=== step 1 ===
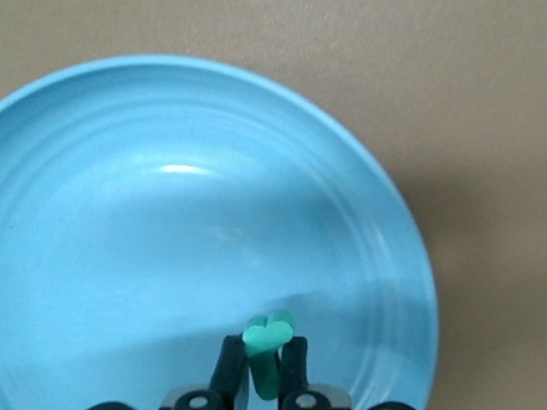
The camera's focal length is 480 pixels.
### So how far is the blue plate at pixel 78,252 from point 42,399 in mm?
65

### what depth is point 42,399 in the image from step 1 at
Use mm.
206

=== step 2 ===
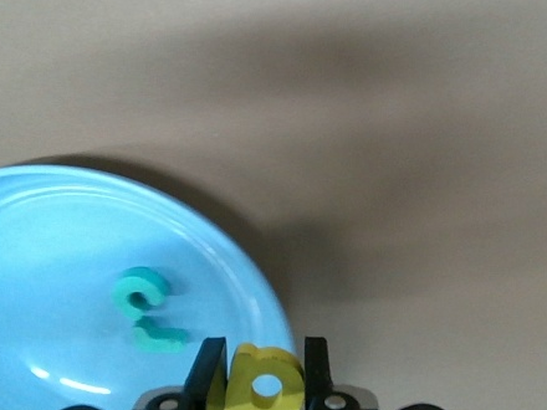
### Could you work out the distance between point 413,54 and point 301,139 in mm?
57

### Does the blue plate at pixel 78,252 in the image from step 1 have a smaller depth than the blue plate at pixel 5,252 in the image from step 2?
Yes

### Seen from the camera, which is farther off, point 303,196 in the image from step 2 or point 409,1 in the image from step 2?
point 303,196 in the image from step 2

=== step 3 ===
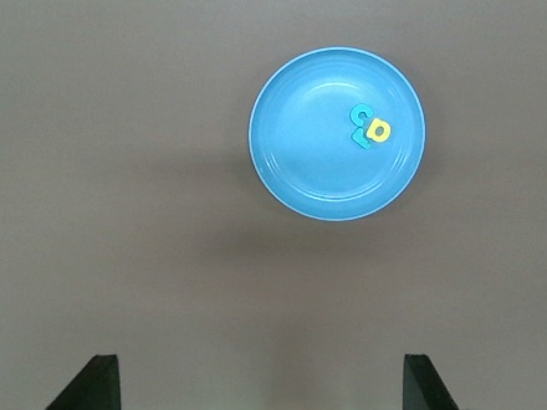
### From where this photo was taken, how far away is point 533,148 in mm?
549

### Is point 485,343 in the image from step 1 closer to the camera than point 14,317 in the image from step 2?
Yes

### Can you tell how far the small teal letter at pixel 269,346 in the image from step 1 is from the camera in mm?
153

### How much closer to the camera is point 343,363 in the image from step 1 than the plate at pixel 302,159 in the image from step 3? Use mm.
373

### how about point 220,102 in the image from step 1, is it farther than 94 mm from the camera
Yes

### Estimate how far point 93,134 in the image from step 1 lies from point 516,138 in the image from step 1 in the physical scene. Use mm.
162

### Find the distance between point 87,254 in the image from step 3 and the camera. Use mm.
628

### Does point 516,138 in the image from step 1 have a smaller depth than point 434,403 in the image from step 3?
No

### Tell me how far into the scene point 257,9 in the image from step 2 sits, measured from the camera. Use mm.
184

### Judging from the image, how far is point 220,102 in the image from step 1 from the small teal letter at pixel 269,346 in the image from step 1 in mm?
85

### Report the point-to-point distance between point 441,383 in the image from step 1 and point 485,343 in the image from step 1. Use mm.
24

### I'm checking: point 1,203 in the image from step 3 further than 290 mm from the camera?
Yes

